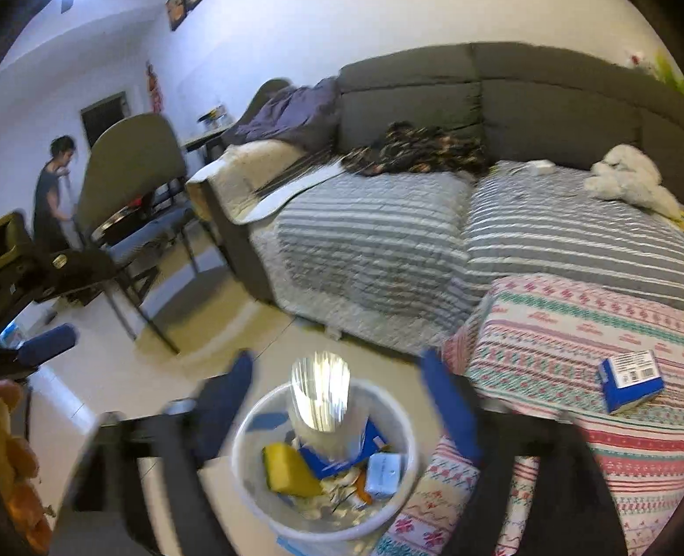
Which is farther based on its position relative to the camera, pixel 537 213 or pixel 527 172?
pixel 527 172

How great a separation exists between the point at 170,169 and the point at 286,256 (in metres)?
0.56

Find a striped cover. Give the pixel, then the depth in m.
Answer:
(370, 239), 0.481 m

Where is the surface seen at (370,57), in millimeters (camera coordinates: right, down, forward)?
(123, -923, 851)

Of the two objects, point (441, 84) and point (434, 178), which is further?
point (441, 84)

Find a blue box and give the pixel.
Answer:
[631,381]

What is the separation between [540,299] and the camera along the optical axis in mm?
276

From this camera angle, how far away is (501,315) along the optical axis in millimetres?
287

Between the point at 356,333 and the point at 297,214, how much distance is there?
0.31 meters

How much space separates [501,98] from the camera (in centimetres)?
58.4

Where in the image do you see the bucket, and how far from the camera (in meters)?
(256, 432), 0.260 meters

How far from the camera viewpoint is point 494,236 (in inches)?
14.59

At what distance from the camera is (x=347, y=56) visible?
92.6cm

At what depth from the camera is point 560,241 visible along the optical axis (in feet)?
0.99

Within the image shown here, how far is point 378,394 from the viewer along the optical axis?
0.848 ft

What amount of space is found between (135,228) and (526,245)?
1.17 meters

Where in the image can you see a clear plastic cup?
[320,392]

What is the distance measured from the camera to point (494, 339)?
0.26 metres

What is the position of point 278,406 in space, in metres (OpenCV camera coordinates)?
(-0.073, 0.149, 0.284)

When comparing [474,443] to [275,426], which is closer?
[474,443]

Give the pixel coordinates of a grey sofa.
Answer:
(541, 103)

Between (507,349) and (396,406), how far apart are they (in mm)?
135

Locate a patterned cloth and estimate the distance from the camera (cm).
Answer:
(563, 326), 23.6 cm
